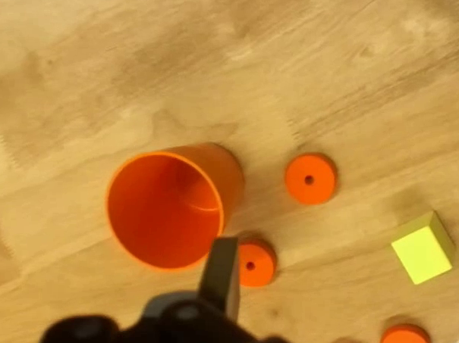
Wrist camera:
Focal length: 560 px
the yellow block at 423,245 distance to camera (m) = 0.368
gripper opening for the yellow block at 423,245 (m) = 0.037
